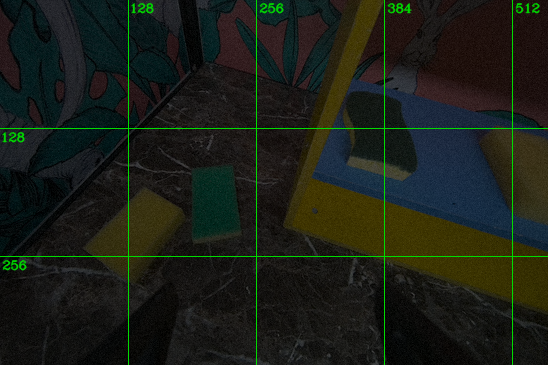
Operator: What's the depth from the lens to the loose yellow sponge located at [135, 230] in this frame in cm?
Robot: 29.2
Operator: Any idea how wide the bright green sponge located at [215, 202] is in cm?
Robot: 6.7
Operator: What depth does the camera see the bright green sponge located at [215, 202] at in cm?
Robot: 34.0
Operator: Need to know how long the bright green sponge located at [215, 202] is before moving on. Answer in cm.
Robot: 11.5
